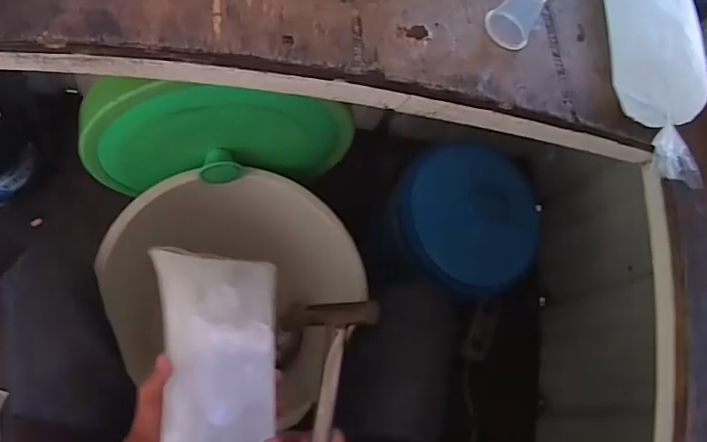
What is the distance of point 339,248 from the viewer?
705 millimetres

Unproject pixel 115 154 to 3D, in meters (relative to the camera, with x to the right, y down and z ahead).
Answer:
(-0.294, -0.084, 0.633)

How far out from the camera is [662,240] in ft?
1.452

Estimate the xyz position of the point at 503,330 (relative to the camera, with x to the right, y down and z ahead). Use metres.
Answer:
(0.360, 0.250, 1.241)

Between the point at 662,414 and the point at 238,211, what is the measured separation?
1.764ft

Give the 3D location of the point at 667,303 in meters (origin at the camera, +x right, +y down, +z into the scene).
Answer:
(0.285, 0.069, 0.427)

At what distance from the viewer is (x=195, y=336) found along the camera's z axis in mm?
461

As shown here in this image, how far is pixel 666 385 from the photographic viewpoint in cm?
40.5

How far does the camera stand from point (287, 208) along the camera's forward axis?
0.695 meters

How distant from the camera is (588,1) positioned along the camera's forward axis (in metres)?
0.480

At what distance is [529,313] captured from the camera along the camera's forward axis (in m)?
1.292

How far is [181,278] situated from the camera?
1.589ft

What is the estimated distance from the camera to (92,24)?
0.328m
